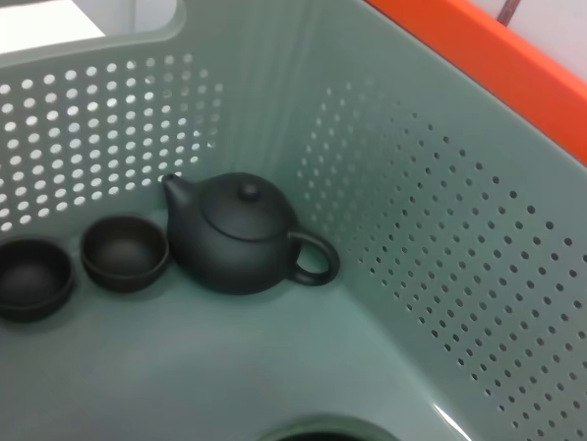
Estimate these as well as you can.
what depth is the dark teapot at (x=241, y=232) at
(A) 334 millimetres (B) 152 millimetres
A

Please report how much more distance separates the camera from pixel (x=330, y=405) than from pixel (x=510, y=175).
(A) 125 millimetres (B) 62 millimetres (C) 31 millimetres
B

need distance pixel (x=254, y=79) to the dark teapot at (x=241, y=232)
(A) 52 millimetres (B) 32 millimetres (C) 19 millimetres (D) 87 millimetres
D

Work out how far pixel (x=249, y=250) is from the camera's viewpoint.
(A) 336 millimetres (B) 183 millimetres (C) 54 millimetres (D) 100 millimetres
A

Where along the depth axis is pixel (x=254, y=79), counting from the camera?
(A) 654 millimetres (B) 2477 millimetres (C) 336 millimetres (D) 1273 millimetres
C

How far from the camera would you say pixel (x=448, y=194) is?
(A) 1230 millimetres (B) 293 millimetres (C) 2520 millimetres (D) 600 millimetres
B

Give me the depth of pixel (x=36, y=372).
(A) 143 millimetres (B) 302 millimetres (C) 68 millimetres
B

